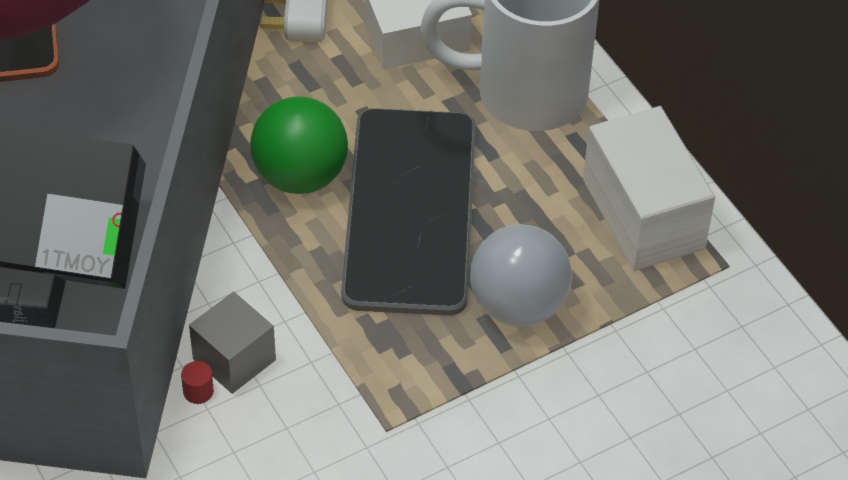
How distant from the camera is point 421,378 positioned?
1210 mm

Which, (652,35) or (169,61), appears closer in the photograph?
(169,61)

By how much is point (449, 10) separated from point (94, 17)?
0.22m

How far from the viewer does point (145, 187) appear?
4.219 feet

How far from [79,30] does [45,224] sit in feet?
0.74

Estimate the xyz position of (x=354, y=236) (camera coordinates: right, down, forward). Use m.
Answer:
(-0.040, -0.002, 1.260)

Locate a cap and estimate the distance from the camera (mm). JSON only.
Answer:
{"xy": [197, 382], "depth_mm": 1187}

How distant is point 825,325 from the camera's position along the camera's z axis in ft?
4.07

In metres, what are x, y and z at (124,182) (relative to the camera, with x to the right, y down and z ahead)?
(-0.161, -0.031, 1.176)

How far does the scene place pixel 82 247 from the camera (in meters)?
1.17

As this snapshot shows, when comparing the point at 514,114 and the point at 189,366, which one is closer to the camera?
the point at 189,366

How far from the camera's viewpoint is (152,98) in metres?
1.33

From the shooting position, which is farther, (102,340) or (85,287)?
(85,287)

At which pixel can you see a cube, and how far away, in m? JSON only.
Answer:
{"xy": [233, 342], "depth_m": 1.185}

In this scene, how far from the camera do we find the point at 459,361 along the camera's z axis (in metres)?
1.22

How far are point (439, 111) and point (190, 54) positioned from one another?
160 millimetres

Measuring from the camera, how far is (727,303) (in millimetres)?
1247

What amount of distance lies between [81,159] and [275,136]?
0.12m

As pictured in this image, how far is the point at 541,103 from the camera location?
1.30m
